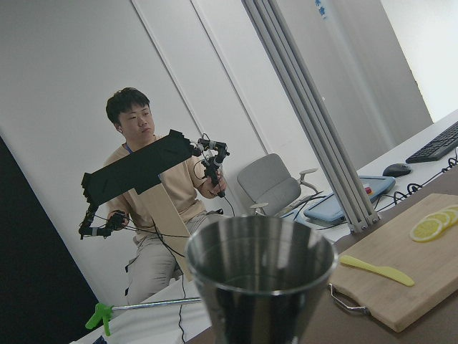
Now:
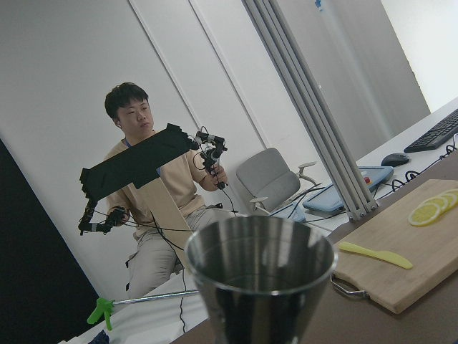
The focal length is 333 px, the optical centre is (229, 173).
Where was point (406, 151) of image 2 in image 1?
[407, 162]
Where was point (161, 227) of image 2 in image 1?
[161, 233]
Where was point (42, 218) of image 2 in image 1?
[42, 220]
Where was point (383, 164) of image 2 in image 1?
[384, 174]
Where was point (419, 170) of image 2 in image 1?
[421, 183]
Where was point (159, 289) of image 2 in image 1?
[159, 295]
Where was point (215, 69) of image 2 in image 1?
[217, 74]
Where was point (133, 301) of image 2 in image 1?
[132, 307]
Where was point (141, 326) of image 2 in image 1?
[139, 333]
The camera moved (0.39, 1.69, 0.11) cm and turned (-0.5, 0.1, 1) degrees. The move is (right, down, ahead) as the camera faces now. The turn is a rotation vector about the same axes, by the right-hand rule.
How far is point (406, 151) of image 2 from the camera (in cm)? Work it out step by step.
Same point in image 1: (407, 162)
Lens distortion: small
With the camera's turn undone = (407, 162) rotated by (0.5, -0.1, -1) degrees = (406, 156)
Disparity in y = 156 - 151 = 5 px, too small to triangulate
Depth by eye ≈ 133.8 cm
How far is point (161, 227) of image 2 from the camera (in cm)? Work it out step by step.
Same point in image 1: (161, 233)
Lens distortion: small
With the camera's turn undone = (161, 233) rotated by (0.5, -0.1, -1) degrees = (162, 231)
Disparity in y = 231 - 227 = 4 px, too small to triangulate
Depth by eye ≈ 127.6 cm
